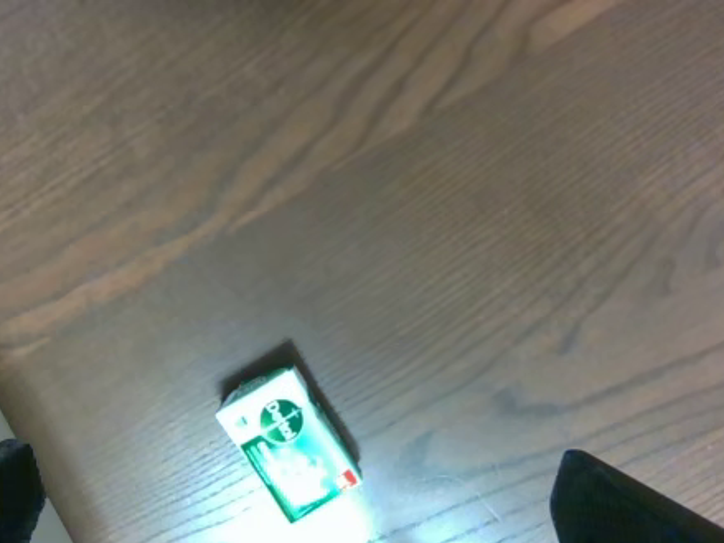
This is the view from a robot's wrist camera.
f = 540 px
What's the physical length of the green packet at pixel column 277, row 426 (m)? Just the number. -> 0.088
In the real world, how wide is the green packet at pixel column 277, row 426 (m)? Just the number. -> 0.053
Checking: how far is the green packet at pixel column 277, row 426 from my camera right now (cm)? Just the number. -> 32.7
